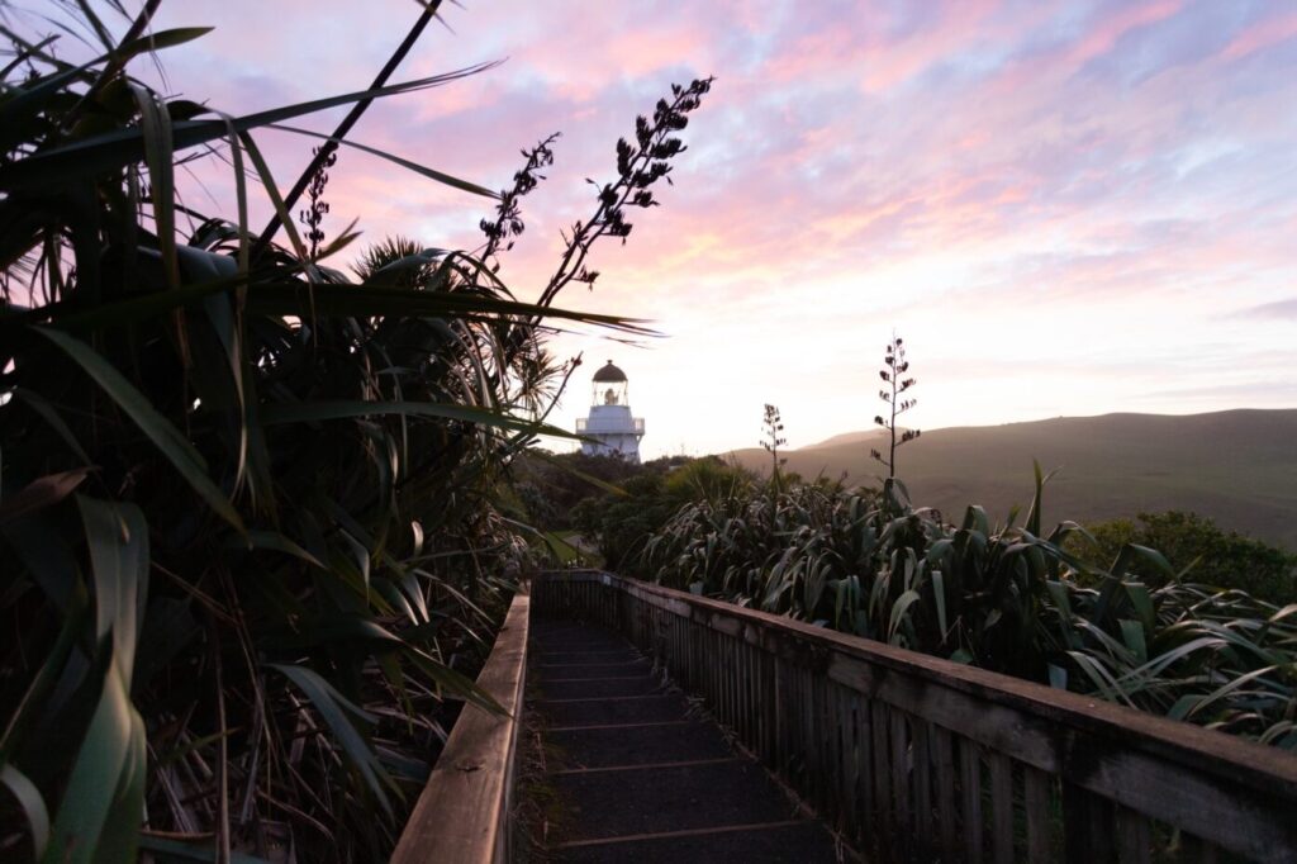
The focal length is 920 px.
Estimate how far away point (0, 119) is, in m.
2.809
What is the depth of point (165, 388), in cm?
348.1
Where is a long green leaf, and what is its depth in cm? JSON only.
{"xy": [148, 423], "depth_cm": 263.9}
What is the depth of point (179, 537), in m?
3.395
